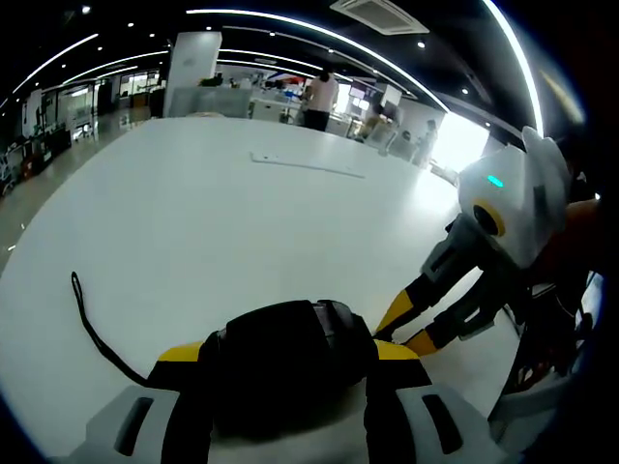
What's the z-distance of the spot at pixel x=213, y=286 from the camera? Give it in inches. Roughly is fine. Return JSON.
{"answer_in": 7}
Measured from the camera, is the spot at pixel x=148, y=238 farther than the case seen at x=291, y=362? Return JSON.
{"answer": true}
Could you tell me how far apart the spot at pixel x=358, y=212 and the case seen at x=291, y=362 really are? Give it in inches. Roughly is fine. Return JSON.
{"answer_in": 12}
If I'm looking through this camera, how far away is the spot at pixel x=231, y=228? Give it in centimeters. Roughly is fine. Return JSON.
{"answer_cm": 23}
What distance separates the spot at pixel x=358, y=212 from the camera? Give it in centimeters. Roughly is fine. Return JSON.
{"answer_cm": 34}
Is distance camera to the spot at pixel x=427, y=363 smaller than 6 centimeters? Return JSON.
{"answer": false}
